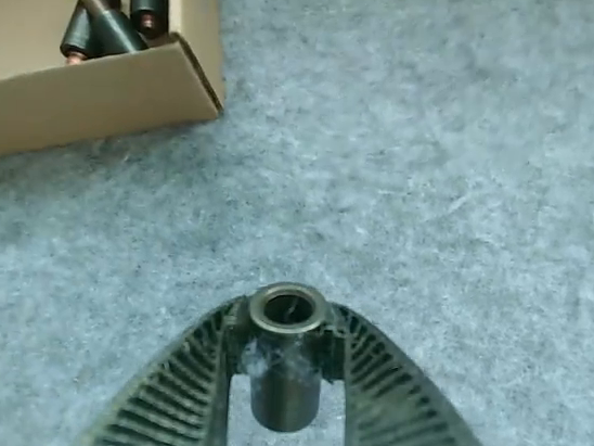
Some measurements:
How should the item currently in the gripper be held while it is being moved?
It should be held firmly by its outer sides and kept upright so that it does not slip or tilt.

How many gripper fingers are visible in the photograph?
Two gripper fingers are visible.

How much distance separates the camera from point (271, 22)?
about 24.7 cm

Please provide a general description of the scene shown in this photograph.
A gripper with ribbed, dark fingers holds a hollow, dark metallic cylinder above a mottled grey surface. In the upper left corner, part of an open cardboard box is visible, containing dark cylindrical objects, some with copper-coloured ends.

